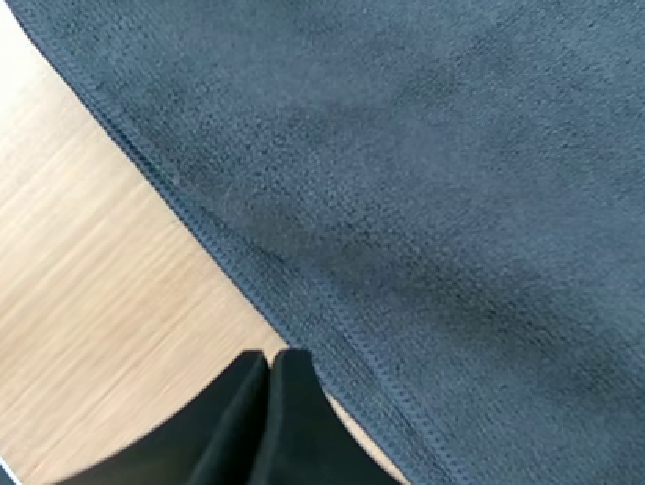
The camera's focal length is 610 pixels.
Query: Tell me the distance from the camera to the spot at (74, 126). Use centimetres. Leave out the unit.
Result: 22.3
Query: Depth estimate for the towel at pixel (462, 65), please. Use centimetres. Leave out the unit.
Result: 19.7
Query: Tell me how far into the scene the spot at (495, 454) sits, measured from the camera. Use centimetres. Leave out the unit.
Result: 18.8
Query: Could you check if the spot at (330, 44) is closer to the camera than 11 cm?
Result: No.
Query: Could you tell me how far apart the spot at (234, 255) and the towel at pixel (462, 65) really are (centimetres)? Leave out the unit.
Result: 9.9
Query: What's the depth of the spot at (173, 87) in this frame (centimetres)? Leave out the unit.
Result: 19.5
Query: The spot at (512, 35) to the spot at (495, 454), how far (centimetres)? Leave out the unit.
Result: 13.4
Query: Under 41 cm from the camera, the spot at (512, 35)?
Result: Yes.
